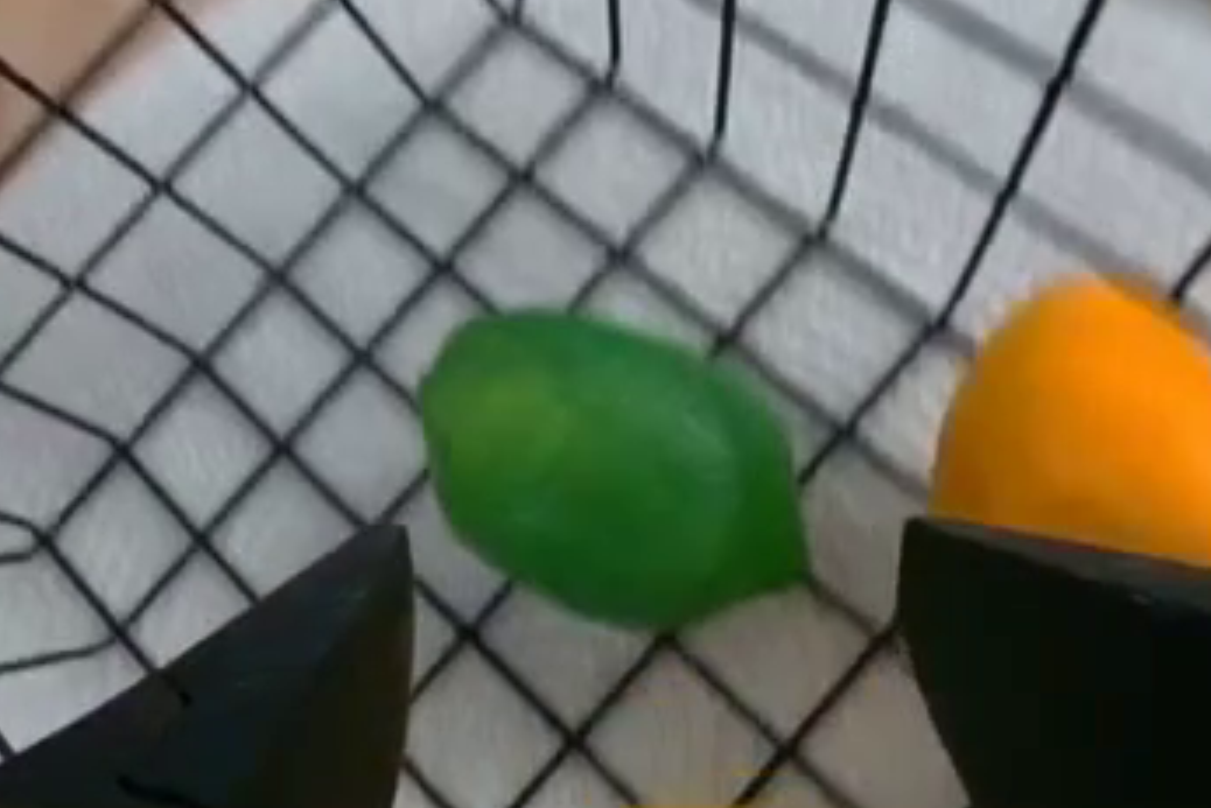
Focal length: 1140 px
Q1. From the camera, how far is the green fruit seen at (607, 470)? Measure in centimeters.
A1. 18.0 centimeters

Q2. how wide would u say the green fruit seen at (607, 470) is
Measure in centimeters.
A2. 4.7 centimeters

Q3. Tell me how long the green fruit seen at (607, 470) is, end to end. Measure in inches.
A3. 2.8 inches

